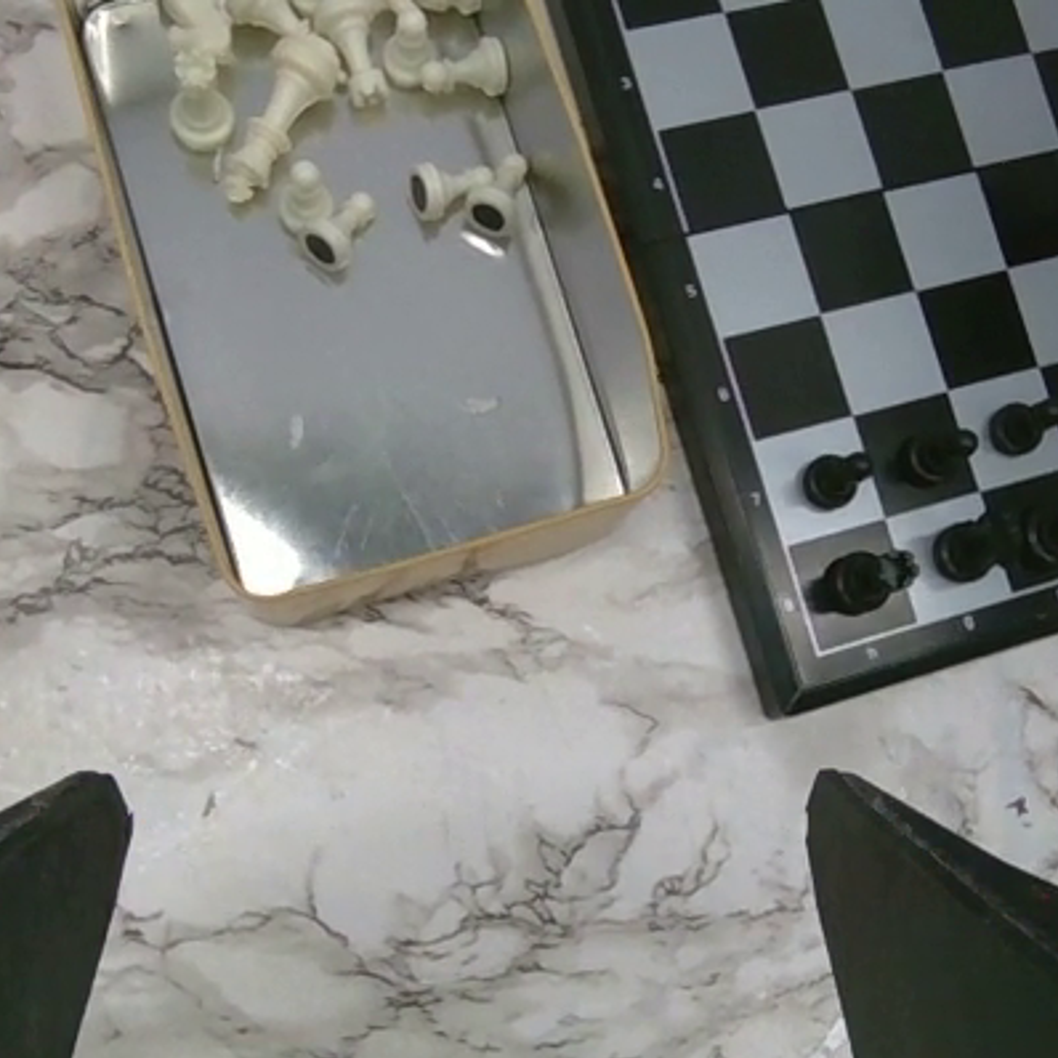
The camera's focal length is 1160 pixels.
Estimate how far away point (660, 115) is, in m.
0.338
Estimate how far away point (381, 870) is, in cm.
32.1
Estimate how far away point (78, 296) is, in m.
0.324
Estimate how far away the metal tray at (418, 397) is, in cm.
32.7
